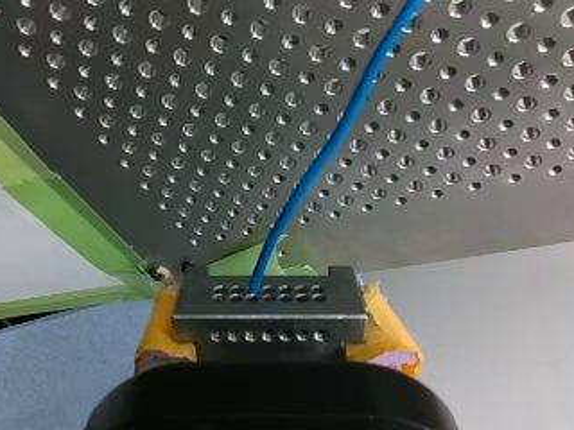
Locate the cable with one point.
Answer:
(323, 151)

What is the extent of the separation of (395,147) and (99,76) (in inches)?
6.12

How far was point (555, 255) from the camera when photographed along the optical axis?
532mm

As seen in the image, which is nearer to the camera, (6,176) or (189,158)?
(189,158)

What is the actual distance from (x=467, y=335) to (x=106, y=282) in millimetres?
423

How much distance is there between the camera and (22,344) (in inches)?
20.01

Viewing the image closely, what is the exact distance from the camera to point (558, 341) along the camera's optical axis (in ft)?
2.02

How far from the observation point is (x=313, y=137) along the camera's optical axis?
28.8cm

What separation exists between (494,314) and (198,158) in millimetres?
429

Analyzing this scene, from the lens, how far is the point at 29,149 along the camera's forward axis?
31.1 centimetres

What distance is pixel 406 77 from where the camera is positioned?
256 mm

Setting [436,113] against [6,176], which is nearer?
[436,113]

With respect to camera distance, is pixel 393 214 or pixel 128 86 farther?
pixel 393 214

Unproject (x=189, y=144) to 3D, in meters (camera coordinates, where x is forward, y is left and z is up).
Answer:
(0.298, 0.054, 0.039)

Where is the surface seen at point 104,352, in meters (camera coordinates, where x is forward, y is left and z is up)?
(0.508, 0.175, -0.132)

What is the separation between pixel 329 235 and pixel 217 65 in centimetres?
14.2

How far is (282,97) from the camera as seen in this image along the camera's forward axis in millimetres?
269

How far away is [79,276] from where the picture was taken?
429 mm
